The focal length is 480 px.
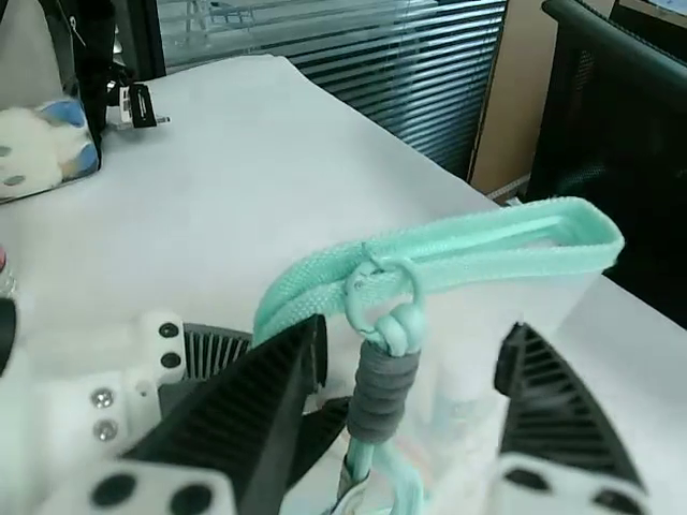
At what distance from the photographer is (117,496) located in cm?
7.0

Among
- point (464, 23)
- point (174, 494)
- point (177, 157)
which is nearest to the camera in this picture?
point (174, 494)

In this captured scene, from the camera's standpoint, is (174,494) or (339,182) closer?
(174,494)

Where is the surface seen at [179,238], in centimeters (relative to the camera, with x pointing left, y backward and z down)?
(14.7, -40.1, -1.6)

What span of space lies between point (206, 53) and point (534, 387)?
711 millimetres

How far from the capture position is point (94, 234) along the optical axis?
39.1cm

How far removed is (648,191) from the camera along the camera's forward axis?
49.4 cm

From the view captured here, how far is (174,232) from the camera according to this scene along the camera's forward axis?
1.329 ft

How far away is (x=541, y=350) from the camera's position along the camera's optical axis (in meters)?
0.12

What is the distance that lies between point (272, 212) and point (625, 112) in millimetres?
350

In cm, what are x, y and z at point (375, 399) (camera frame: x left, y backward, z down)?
(-0.5, -13.2, 3.9)

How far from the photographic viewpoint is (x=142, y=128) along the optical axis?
45.1 cm

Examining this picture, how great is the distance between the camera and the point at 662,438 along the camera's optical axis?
1.118 feet

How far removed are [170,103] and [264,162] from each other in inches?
5.62

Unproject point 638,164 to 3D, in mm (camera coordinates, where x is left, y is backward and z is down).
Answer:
(-280, -485, -93)

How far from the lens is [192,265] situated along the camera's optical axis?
0.39 m

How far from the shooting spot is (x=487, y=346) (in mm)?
370

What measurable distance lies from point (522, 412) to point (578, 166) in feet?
1.73

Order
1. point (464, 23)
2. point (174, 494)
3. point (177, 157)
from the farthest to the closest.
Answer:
point (464, 23) → point (177, 157) → point (174, 494)

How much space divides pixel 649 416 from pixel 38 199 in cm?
51.2

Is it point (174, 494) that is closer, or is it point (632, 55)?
point (174, 494)

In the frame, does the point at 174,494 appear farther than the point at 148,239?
No
